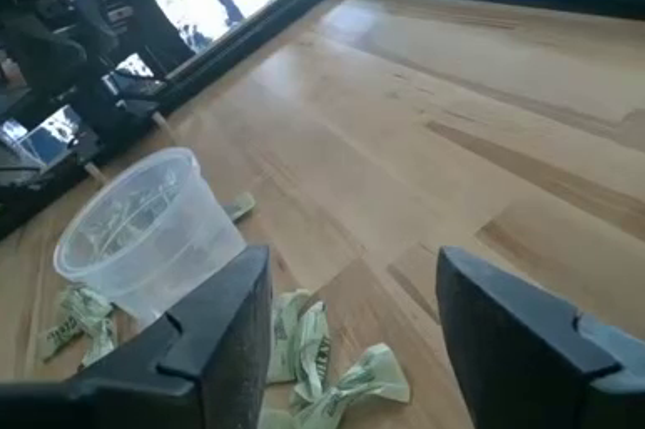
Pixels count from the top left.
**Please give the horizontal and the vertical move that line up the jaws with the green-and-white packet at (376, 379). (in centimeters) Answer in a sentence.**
Correction is 2.1 centimeters to the right and 11.4 centimeters down.

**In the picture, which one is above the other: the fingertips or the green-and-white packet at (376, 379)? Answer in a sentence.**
The fingertips appear above the green-and-white packet at (376, 379) in the picture.

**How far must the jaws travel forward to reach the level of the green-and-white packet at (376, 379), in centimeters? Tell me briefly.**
Looks like 9.6 centimeters.

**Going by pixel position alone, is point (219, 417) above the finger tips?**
No.

